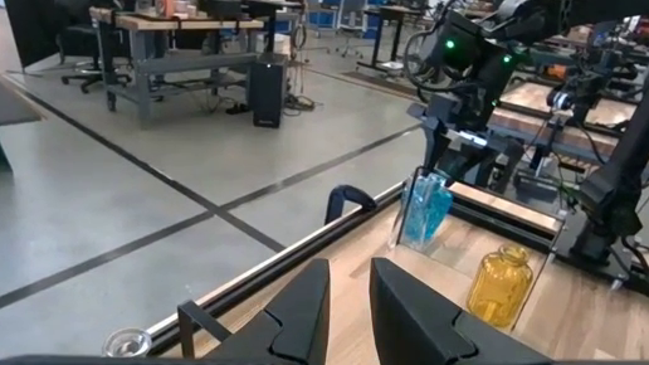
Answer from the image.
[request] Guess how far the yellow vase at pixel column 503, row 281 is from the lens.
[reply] roughly 49.6 cm
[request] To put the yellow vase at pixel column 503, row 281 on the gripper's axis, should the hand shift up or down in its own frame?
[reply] down
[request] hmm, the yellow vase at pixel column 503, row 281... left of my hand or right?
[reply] right
